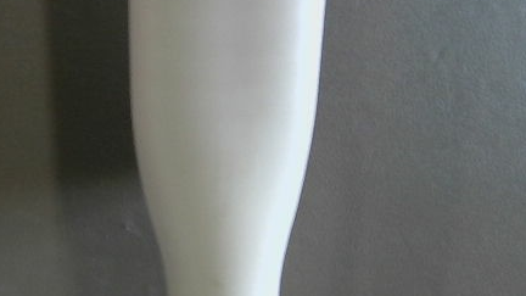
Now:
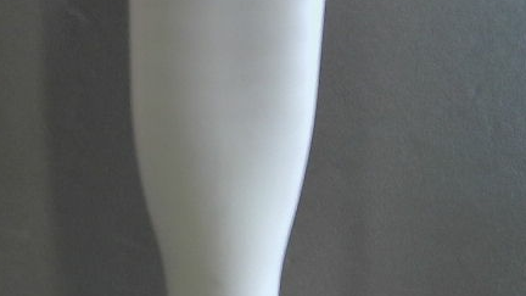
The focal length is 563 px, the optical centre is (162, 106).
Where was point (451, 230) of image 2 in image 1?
[401, 210]
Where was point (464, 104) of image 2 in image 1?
[425, 68]
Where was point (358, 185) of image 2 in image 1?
hidden
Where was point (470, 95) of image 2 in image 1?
[432, 59]
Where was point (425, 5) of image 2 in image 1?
out of view
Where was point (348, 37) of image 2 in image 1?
out of view
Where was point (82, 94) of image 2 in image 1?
out of view
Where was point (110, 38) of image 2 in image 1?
out of view
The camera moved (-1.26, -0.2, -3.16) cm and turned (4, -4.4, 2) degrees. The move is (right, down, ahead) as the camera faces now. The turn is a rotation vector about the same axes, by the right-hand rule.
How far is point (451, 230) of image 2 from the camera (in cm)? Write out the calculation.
Same point in image 1: (401, 210)
Lens distortion: small
Without the rotation = (401, 210) rotated by (-4, 4.4, -2) degrees = (463, 246)
Disparity in y = 246 − 230 = 16 px
Pixels from centre = 246 − 106 = 140 px
Depth = (focal length × move down − pixels from centre × move ahead) / disparity = (563 × (-0.2) − 140 × (-3.16)) / 16 = (-112.6 − (-442.4)) / 16 = 329.8 / 16 = 20.6 cm
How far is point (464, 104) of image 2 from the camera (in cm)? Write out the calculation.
Same point in image 1: (425, 68)
Lens distortion: small
Without the rotation = (425, 68) rotated by (-4, 4.4, -2) degrees = (478, 96)
Disparity in x = 478 − 464 = 14 px
Pixels from centre = 478 − 162 = 316 px
Depth = (focal length × move right − pixels from centre × move ahead) / disparity = (563 × (-1.26) − 316 × (-3.16)) / 14 = (-709.38 − (-998.56)) / 14 = 289.18 / 14 = 20.7 cm
